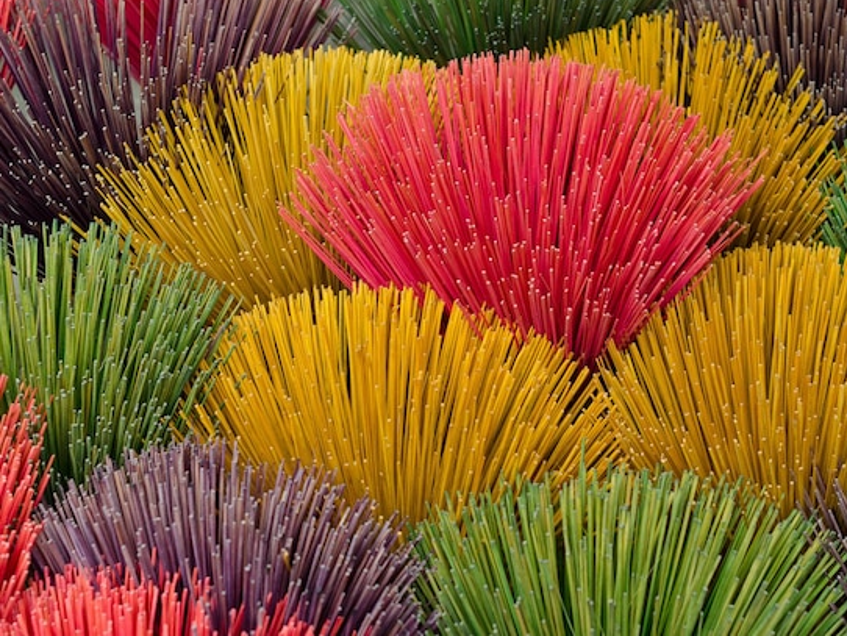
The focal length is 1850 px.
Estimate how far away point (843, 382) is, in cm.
150.9
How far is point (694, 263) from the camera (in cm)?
158.0
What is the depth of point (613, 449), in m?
1.511
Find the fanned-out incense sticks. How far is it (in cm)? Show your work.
Pixel: (527, 194)
Edge pixels: (302, 180), (743, 203)
Span in the image = sqrt((743 - 302)**2 + (203 - 180)**2) = 442 px
Physical span ~ 38.0 cm
Depth = focal length * physical span / span in the image = 1850 * 38.0 / 442 = 159.0 cm
